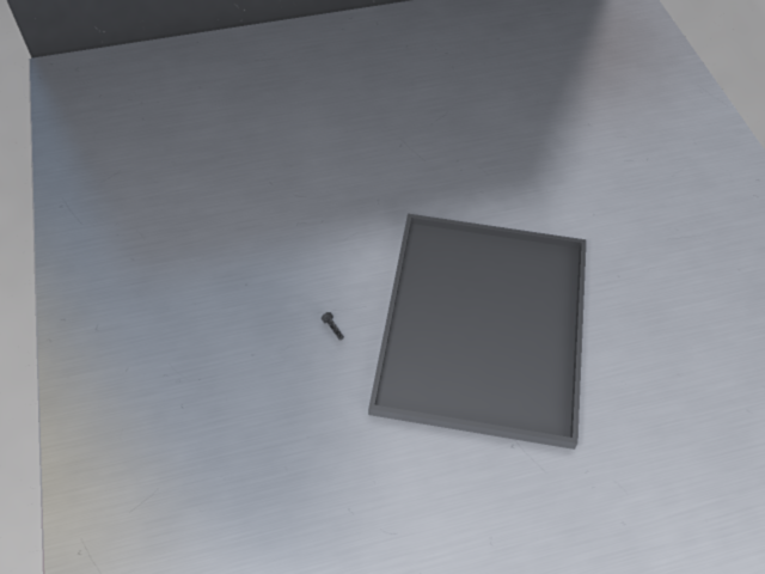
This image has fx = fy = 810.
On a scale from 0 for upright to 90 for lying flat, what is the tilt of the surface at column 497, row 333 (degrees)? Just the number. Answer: 90
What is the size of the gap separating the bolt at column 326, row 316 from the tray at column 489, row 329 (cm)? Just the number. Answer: 4
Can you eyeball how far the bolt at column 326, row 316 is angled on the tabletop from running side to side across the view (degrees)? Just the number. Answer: 58
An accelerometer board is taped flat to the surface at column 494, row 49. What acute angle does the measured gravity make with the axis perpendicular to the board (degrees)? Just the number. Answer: 0
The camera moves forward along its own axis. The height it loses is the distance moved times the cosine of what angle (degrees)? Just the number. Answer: 34
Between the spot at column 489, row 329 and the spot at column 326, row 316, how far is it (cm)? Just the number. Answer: 15
